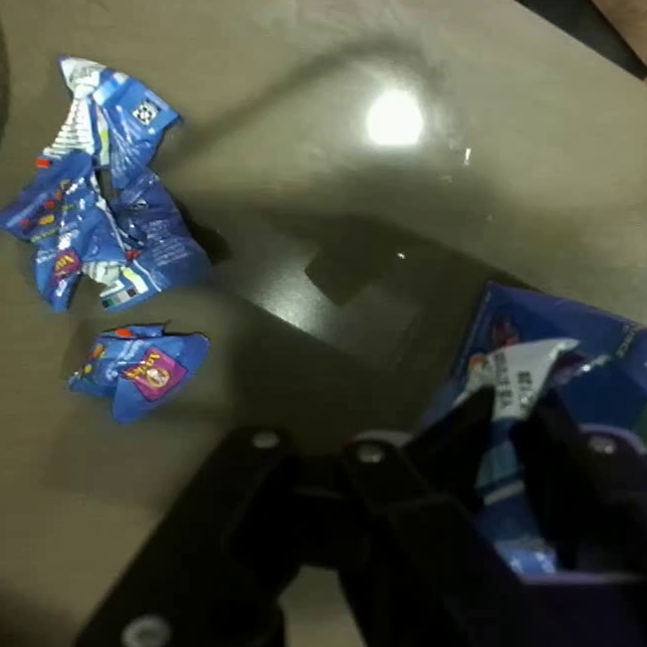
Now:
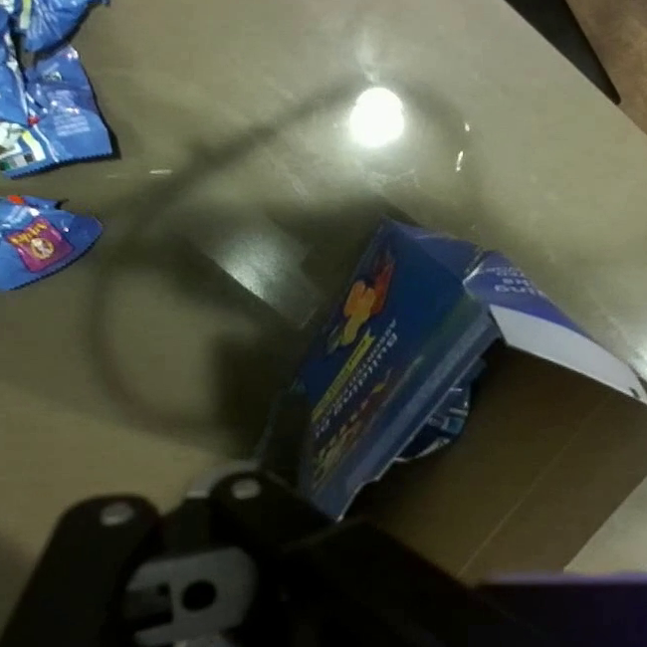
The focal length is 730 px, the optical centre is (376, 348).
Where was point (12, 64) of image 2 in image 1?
[101, 203]
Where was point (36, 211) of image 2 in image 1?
[146, 342]
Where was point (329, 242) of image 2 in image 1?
[435, 315]
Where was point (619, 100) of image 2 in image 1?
[646, 72]
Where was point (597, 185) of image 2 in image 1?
out of view
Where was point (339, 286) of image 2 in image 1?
[452, 357]
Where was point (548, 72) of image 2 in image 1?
[635, 104]
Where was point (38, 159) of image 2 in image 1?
[141, 292]
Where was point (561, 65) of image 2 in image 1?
out of view
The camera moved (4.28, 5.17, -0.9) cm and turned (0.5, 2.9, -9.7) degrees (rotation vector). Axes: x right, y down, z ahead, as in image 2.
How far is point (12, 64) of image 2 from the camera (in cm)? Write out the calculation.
Match in image 1: (101, 203)
Lens distortion: small
With the camera's turn undone = (101, 203) rotated by (-0.5, -2.9, 9.7) degrees = (87, 159)
Shift in y = 159 - 64 = 95 px
Pixels from centre = 159 - 348 = -189 px
Depth = (focal length * move down - pixels from centre * move ahead) / shift = (730 * 5.17 - (-189) * (-0.9)) / 95 = (3774.1 - 170.1) / 95 = 3604 / 95 = 37.9 cm
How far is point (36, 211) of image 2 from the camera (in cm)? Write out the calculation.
Match in image 1: (146, 342)
Lens distortion: small
With the camera's turn undone = (146, 342) rotated by (-0.5, -2.9, 9.7) degrees = (109, 306)
Shift in y = 306 - 211 = 95 px
Pixels from centre = 306 - 348 = -42 px
Depth = (focal length * move down - pixels from centre * move ahead) / shift = (730 * 5.17 - (-42) * (-0.9)) / 95 = (3774.1 - 37.8) / 95 = 3736.3 / 95 = 39.3 cm
